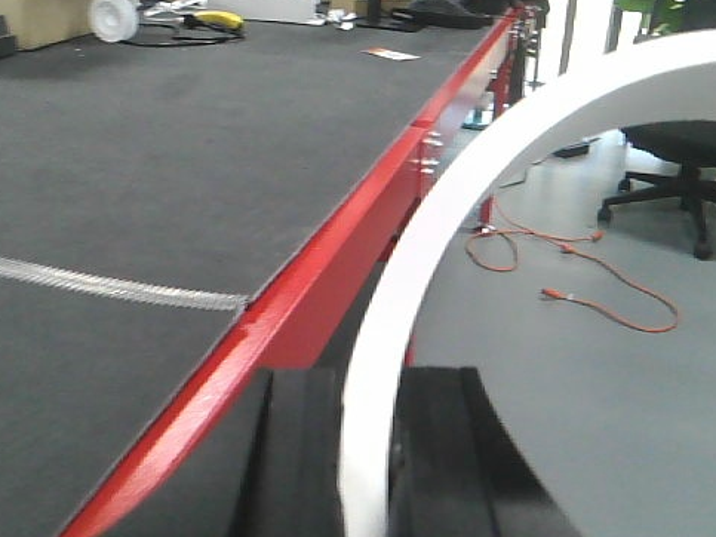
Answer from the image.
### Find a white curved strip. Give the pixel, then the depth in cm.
(x=481, y=168), 13 centimeters

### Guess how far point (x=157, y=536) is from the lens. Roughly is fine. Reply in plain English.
Roughly 8 centimeters.

